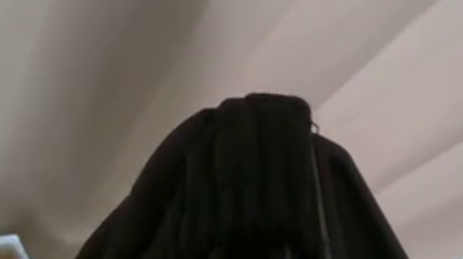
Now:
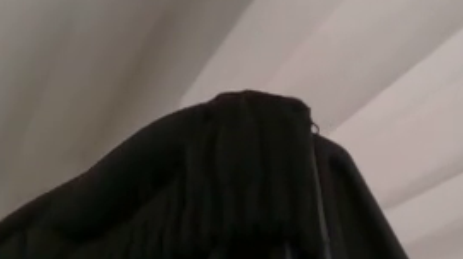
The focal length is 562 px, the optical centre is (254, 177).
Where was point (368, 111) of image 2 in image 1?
[334, 103]
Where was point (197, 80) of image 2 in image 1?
[167, 77]
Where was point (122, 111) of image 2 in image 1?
[90, 114]
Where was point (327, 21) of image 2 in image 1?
[287, 14]
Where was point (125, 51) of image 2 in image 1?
[89, 54]
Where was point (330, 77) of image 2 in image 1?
[295, 70]
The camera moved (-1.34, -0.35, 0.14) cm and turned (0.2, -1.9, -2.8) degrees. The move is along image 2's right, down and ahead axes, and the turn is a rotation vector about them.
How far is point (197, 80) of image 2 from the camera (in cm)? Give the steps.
Same point in image 1: (167, 77)
Lens distortion: small
Without the rotation = (167, 77) rotated by (-0.2, 1.9, 2.8) degrees = (191, 76)
Disparity in x = 191 - 197 = -6 px, too small to triangulate
Depth ≈ 67.7 cm
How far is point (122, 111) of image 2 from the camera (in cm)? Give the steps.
Same point in image 1: (90, 114)
Lens distortion: small
Without the rotation = (90, 114) rotated by (-0.2, 1.9, 2.8) degrees = (113, 109)
Disparity in x = 113 - 122 = -9 px, too small to triangulate
Depth ≈ 78.9 cm
